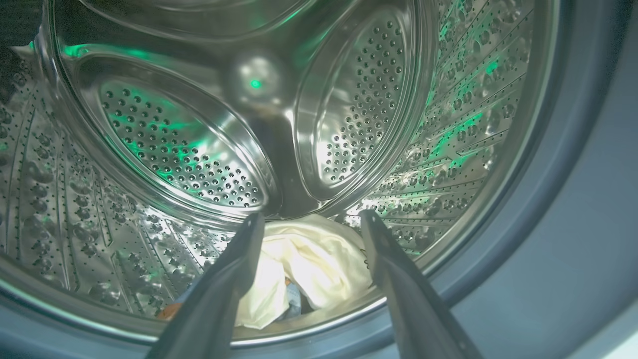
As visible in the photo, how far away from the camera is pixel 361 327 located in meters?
0.18

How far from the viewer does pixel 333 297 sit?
0.23 meters

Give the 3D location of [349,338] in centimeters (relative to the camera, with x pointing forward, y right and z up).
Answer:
(18.4, 2.2, -11.0)

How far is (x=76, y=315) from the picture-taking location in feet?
0.44

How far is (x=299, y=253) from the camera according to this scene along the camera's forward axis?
0.25 metres

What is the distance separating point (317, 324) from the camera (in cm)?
19.5

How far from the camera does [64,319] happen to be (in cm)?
12.8

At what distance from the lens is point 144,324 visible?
0.16 metres

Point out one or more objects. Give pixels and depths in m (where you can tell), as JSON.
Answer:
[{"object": "cream-white garment", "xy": [319, 259], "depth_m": 0.244}, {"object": "steel drum", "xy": [164, 145]}]

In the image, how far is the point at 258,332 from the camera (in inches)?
7.50
